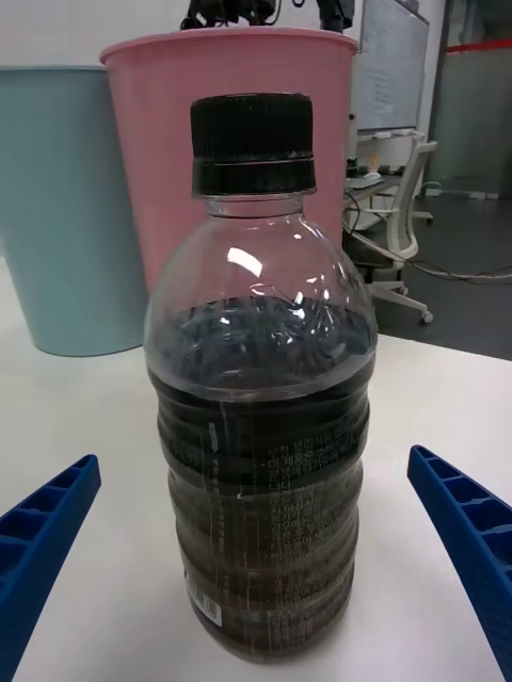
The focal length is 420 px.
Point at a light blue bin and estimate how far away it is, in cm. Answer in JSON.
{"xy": [69, 245], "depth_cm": 32.8}
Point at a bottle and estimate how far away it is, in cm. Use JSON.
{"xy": [260, 356], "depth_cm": 9.6}
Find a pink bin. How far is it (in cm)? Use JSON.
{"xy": [154, 91], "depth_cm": 22.0}
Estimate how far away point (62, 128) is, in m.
0.29
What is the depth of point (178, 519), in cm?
13.8
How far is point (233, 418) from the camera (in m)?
0.10
